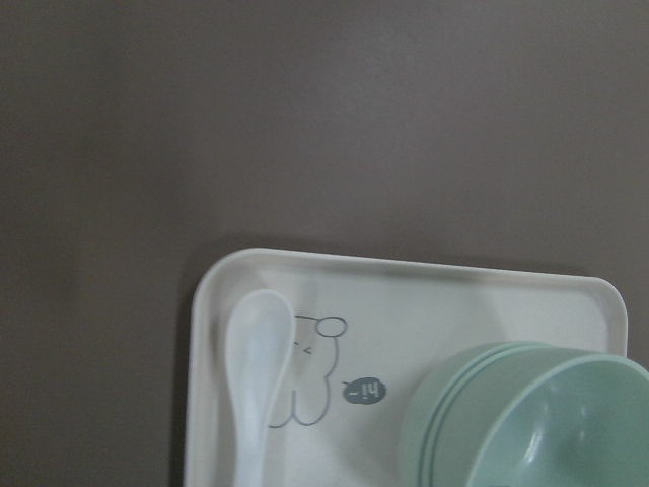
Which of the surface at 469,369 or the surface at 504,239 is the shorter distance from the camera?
the surface at 469,369
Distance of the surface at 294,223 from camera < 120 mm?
no
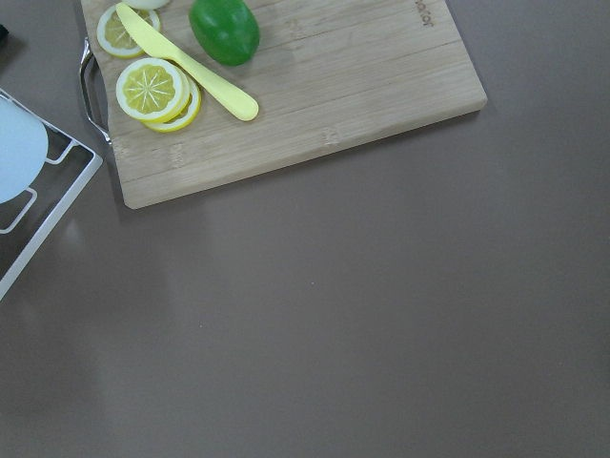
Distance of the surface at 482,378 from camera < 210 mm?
no
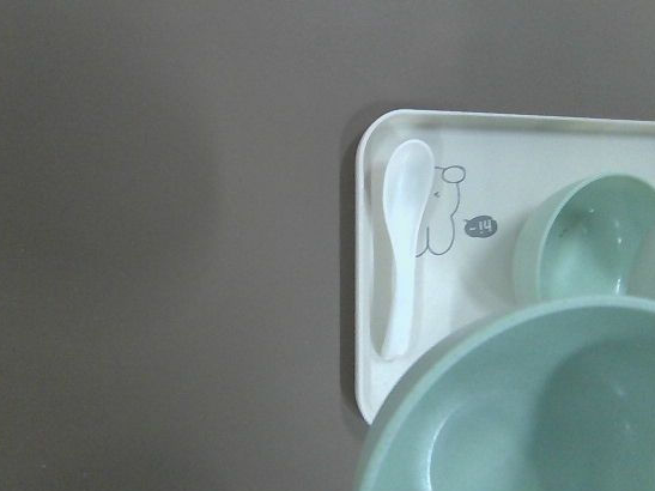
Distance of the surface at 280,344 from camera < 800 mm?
yes
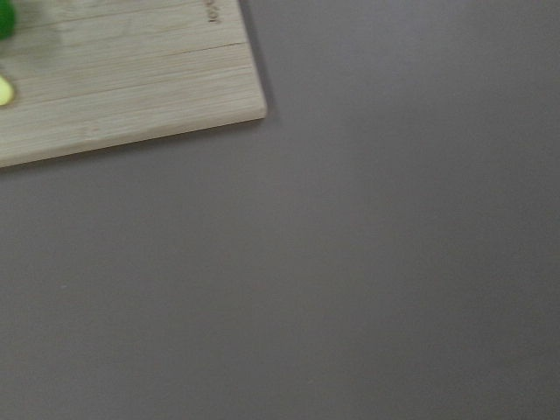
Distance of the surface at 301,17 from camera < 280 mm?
no
